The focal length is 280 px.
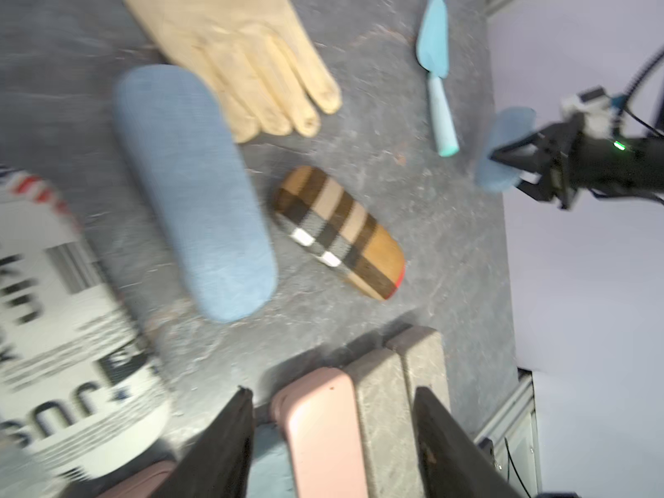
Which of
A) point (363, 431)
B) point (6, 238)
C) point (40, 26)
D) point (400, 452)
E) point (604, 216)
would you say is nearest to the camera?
point (6, 238)

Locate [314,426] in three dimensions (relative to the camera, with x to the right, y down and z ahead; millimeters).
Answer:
(-14, 132, 224)

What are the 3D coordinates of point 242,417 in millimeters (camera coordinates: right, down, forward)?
(-28, 49, 88)

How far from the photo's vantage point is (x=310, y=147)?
0.889ft

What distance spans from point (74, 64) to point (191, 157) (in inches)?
3.41

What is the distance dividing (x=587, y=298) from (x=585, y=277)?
0.035m

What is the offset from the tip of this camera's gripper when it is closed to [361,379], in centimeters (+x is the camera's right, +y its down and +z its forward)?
(2.8, 6.2, 16.1)

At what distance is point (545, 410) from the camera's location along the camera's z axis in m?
0.587

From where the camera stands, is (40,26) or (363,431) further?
(363,431)

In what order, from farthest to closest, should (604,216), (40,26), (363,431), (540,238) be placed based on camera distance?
1. (540,238)
2. (604,216)
3. (363,431)
4. (40,26)

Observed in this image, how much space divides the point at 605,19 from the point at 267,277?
2.048 feet

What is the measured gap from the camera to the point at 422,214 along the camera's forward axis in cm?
37.8

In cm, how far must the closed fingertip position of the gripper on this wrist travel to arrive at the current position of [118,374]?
12.2

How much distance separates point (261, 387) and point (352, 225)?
0.493ft

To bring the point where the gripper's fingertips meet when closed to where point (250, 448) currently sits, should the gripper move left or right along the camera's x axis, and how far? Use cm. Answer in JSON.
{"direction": "left", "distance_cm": 2.5}

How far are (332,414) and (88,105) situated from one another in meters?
0.270

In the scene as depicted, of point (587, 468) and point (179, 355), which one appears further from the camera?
point (587, 468)

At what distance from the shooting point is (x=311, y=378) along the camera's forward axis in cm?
24.4

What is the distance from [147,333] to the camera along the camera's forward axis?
0.185m

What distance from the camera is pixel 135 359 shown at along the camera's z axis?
0.497 ft

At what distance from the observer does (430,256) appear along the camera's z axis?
0.387m

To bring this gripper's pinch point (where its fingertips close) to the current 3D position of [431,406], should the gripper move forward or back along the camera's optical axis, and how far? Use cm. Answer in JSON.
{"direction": "back", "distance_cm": 1.7}

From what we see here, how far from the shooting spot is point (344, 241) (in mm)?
248

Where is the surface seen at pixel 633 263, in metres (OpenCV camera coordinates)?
(0.480, 0.022, 0.454)

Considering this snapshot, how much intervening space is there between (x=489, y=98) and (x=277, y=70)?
1.503ft

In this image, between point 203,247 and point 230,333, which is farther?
point 230,333

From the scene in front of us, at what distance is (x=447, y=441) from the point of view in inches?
2.64
